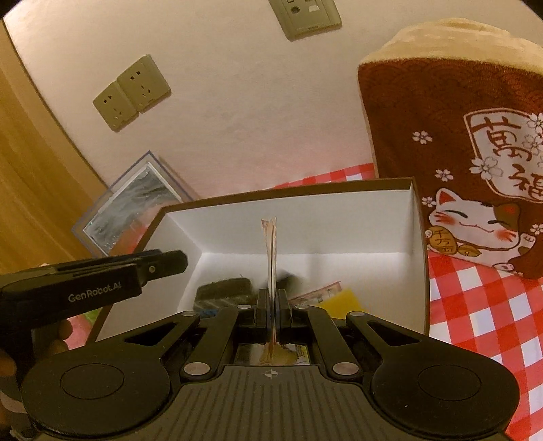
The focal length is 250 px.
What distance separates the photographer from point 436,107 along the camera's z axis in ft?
0.480

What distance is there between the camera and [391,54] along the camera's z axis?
0.481ft

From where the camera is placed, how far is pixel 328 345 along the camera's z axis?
2.64 inches

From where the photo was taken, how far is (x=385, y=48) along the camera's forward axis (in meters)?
0.163

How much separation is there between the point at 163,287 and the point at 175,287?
0.080 feet

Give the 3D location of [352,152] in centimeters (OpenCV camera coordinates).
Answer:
(14.5, -14.6, 42.0)

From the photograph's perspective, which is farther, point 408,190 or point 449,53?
point 408,190

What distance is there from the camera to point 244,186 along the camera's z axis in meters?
0.511

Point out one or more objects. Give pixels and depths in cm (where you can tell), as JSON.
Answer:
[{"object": "cushion", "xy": [451, 115], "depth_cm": 14.1}, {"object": "thin patterned packet", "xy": [270, 244]}, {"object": "red checked cloth", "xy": [475, 299], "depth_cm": 20.6}]

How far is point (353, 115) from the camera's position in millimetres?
370

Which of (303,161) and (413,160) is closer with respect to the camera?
(413,160)

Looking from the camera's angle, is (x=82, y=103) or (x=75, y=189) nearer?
(x=82, y=103)

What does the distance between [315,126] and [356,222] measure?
0.213 meters

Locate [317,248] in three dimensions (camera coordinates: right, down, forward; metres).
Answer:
(0.061, 0.019, 0.330)

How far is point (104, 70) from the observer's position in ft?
1.068

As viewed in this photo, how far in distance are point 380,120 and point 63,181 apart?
0.606 metres

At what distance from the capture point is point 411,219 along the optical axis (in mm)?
230

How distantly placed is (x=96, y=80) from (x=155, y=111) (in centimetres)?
15.7
